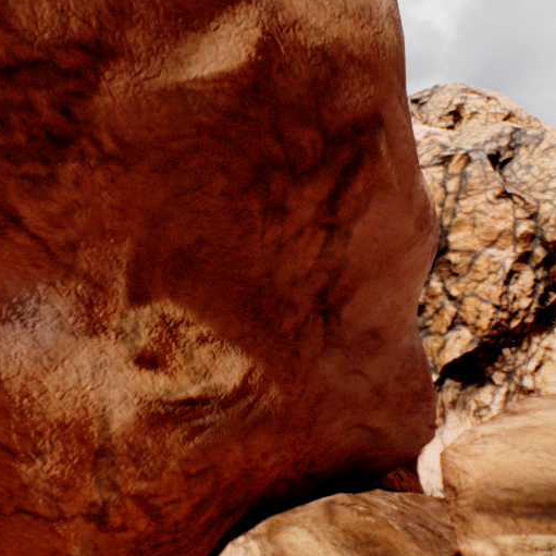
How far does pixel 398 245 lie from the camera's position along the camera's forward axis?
6029 millimetres

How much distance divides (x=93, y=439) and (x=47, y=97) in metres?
3.92

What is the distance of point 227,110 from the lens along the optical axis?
4035 millimetres

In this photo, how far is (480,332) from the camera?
22469 millimetres

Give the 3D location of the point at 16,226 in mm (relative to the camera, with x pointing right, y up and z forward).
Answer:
(-2822, 547, 3669)

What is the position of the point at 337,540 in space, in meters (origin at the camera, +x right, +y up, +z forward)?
(0.90, -3.97, 5.19)

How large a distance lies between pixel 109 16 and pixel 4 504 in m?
5.70

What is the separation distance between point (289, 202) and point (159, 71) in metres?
2.11

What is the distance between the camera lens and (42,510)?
13.9 feet

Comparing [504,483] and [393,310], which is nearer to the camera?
[504,483]

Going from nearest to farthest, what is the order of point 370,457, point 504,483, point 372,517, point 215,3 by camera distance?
point 504,483 → point 215,3 → point 372,517 → point 370,457

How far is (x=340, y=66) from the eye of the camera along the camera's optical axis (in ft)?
14.4

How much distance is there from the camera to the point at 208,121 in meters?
4.00

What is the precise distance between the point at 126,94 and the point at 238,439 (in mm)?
4814

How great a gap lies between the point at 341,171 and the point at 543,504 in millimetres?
4128

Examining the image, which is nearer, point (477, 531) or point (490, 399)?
point (477, 531)

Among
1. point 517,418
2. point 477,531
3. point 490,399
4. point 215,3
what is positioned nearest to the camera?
point 477,531

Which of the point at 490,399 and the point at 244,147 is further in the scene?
the point at 490,399

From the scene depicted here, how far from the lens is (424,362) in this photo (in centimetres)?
862

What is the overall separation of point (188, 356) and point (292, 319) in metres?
1.68

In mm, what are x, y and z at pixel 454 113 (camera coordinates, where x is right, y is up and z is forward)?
(31293, 29171, 64162)

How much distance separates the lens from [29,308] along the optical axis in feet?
12.6

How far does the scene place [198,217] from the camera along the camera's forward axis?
441cm
